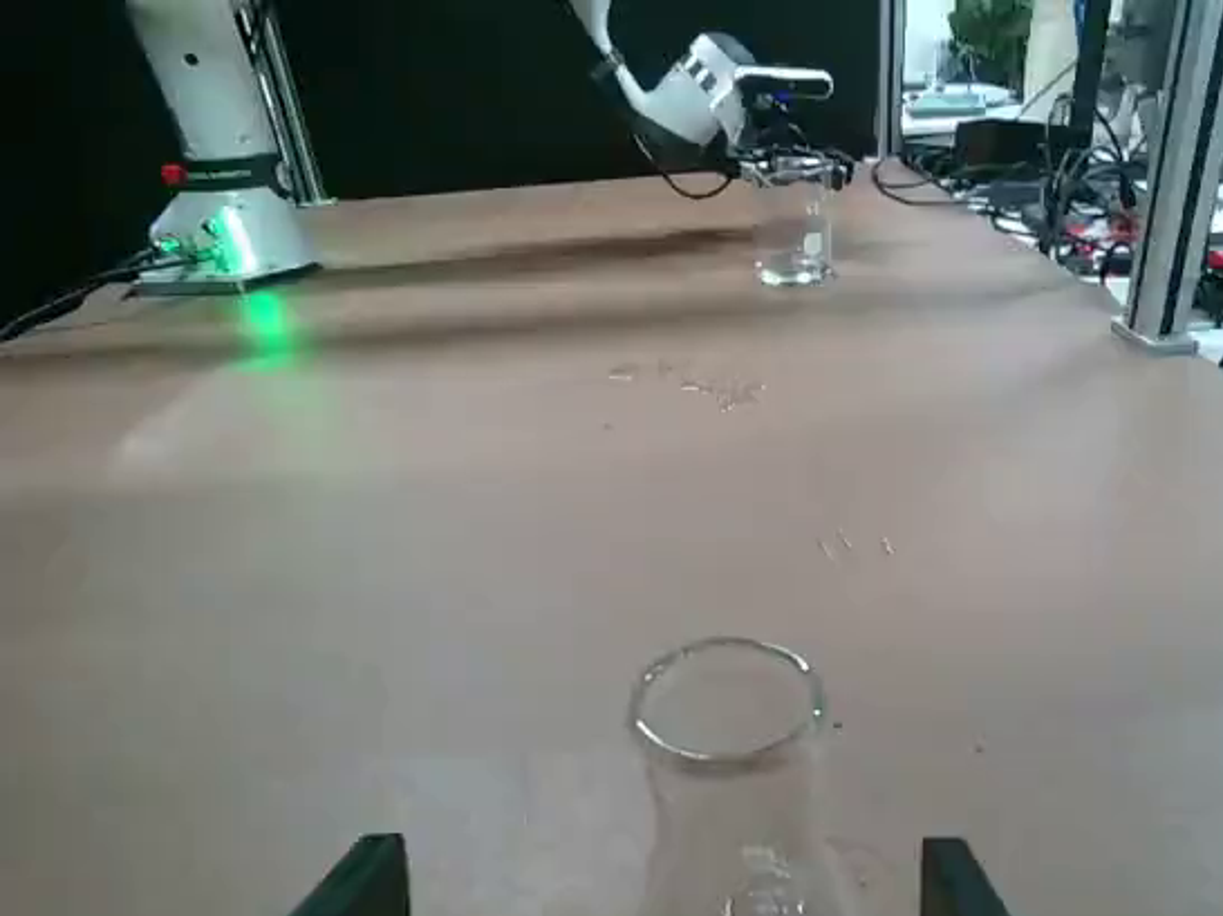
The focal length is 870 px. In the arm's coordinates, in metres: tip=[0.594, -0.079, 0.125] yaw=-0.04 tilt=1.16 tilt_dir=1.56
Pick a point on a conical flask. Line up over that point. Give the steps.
Conical flask: at (729, 899)
Where the gripper would land: below the picture
Gap right in the picture ≈ 0.004 m
Gap up in the picture ≈ 0.082 m
Picture right, in the arm's axes = (cos(yaw), sin(yaw)) = (cos(-0.04), sin(-0.04)) = (0.999, -0.040)
Picture up, in the arm's axes = (-sin(yaw), cos(yaw)) = (0.040, 0.999)
Move = gap right × picture right + gap up × picture up = 0.004 × (0.999, -0.040) + 0.082 × (0.040, 0.999) = (0.007, 0.082) m
Goal = tip + move = (0.594, -0.079) + (0.007, 0.082) = (0.601, 0.003) m
Length of the move = √(0.007² + 0.082²) = 0.082 m
Lined up to begin with (within 0.02 m)? 0.082 ≥ 0.02, so no
